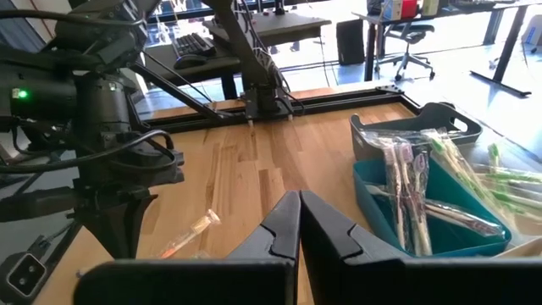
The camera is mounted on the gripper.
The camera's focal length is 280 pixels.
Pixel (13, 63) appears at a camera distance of 22.3 centimetres.
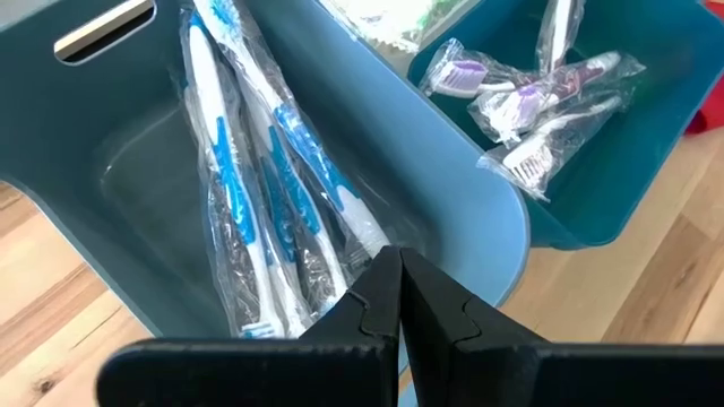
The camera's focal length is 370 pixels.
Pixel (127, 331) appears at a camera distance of 18.3 centimetres.
